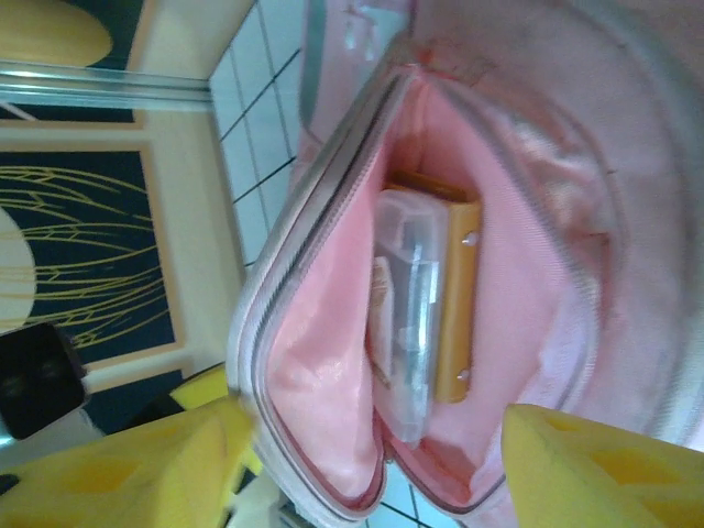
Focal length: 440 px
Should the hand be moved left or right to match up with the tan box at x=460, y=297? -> Right
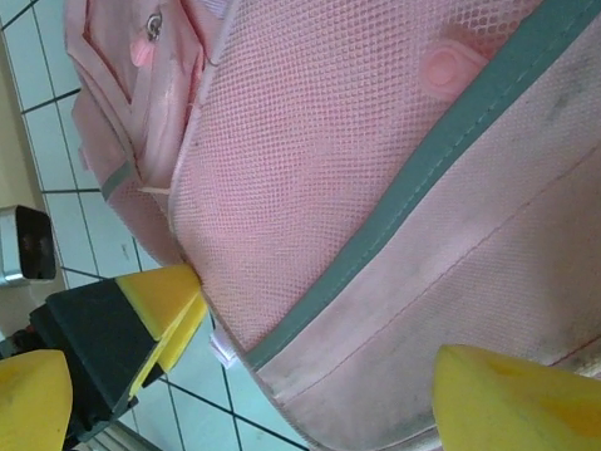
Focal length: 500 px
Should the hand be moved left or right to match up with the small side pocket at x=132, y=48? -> Left
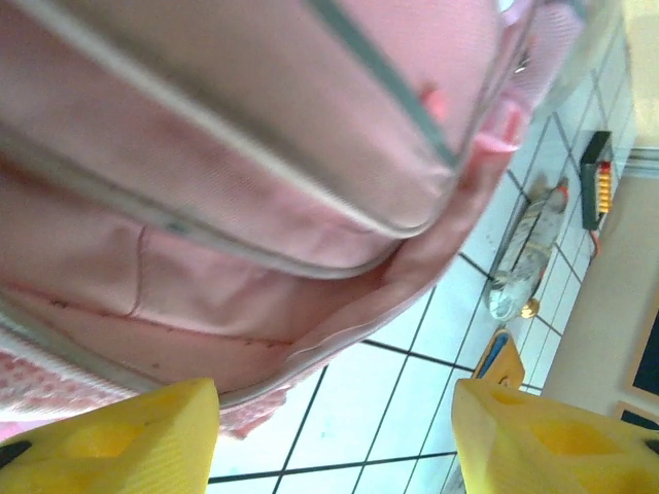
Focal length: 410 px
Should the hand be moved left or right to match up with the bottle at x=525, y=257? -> Right
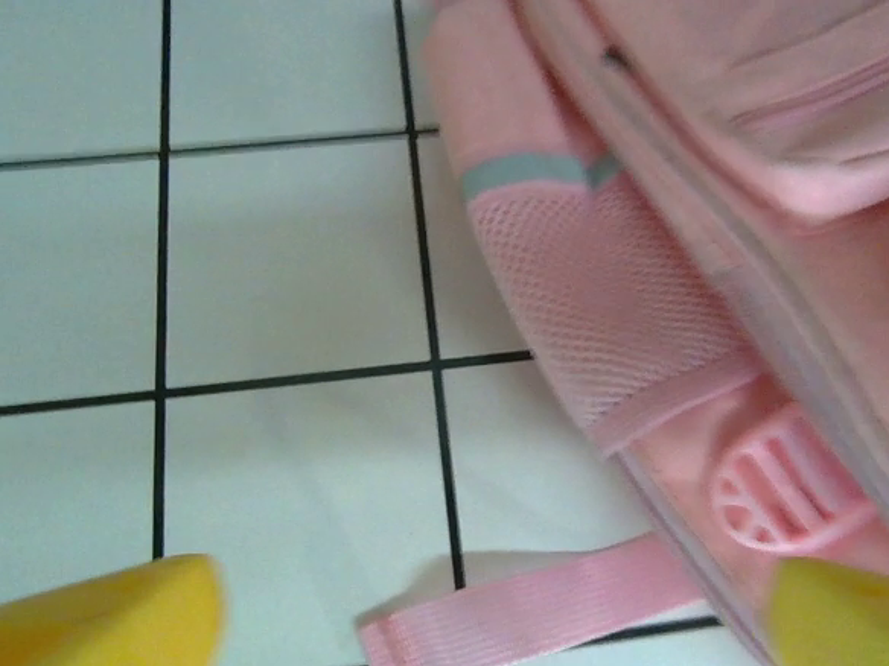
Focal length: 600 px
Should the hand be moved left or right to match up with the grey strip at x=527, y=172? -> Right
